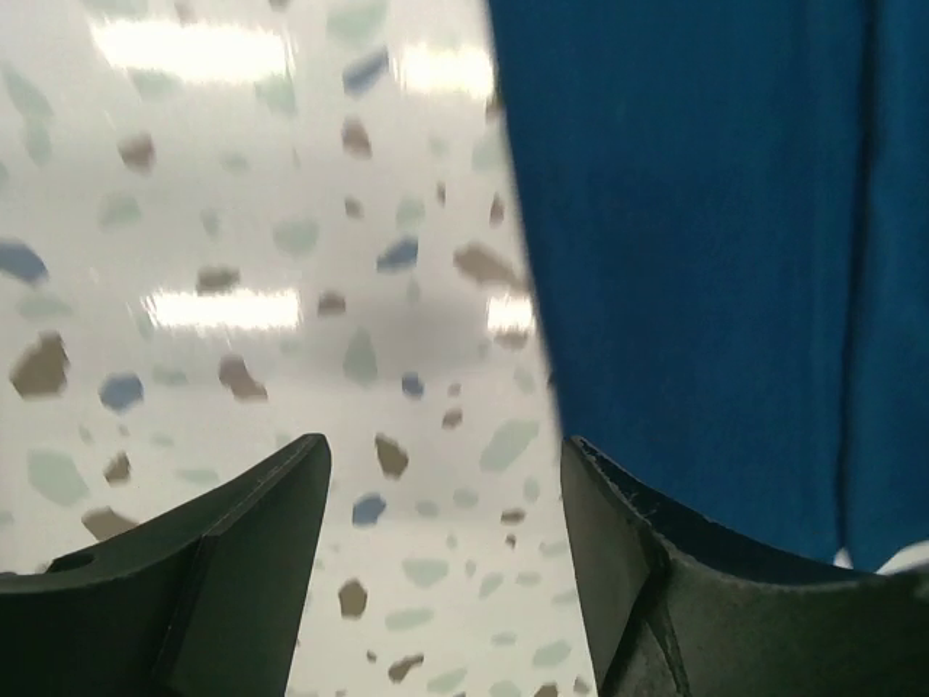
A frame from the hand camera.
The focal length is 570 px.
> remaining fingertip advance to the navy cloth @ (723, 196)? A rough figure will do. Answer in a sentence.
The navy cloth @ (723, 196) is 9 centimetres ahead.
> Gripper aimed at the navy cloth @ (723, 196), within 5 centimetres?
no
